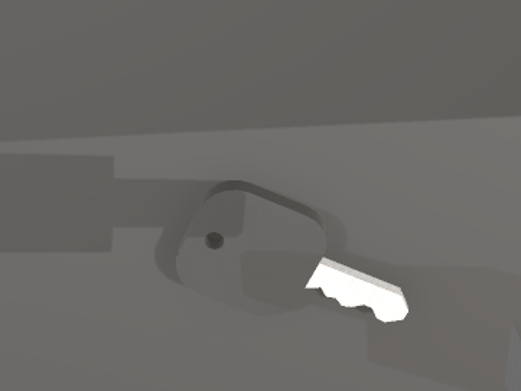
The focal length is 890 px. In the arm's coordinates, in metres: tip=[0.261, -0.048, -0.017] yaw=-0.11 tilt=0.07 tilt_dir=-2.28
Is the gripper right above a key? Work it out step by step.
Key: pixel (270, 256)
Going straight down, the gripper lands at: (249, 196)
Gap right in the image ≈ 0.005 m
Gap up in the image ≈ -0.014 m
Image right, in the arm's axes = (cos(yaw), sin(yaw)) = (cos(-0.11), sin(-0.11)) = (0.994, -0.110)
Image up, in the arm's axes = (-sin(yaw), cos(yaw)) = (0.110, 0.994)
Move = gap right * image right + gap up * image up = 0.005 * (0.994, -0.110) + (-0.014) * (0.110, 0.994) = (0.003, -0.014) m
New position = tip + move = (0.261, -0.048) + (0.003, -0.014) = (0.264, -0.062) m
Length of the move = sqrt(0.003^2 + (-0.014)^2) = 0.014 m
Lined up (within 0.02 m)? 0.014 < 0.02, so yes
